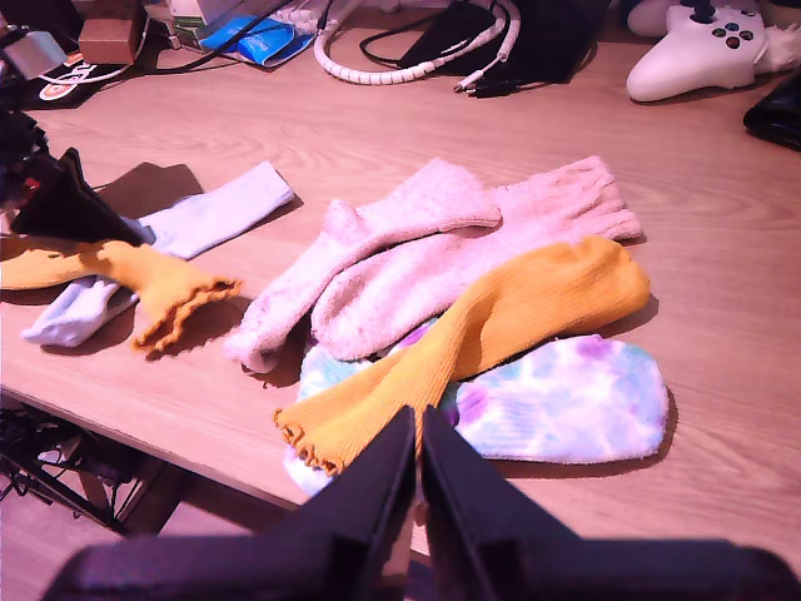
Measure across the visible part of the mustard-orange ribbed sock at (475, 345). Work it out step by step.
True size ~ 21.6 cm
Edges: (302, 455), (626, 251)
Size in the image = sqrt((626 - 302)**2 + (455 - 251)**2) = 383 px
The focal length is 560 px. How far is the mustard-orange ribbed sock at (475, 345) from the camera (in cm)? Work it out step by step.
Distance = focal length * true size / size in the image = 560 * 21.6 / 383 = 31.6 cm
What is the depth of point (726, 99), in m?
0.473
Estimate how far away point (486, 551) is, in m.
0.069
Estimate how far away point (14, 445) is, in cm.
100.6
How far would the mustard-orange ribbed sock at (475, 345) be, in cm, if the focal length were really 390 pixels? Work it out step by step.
Distance = focal length * true size / size in the image = 390 * 21.6 / 383 = 22.0 cm
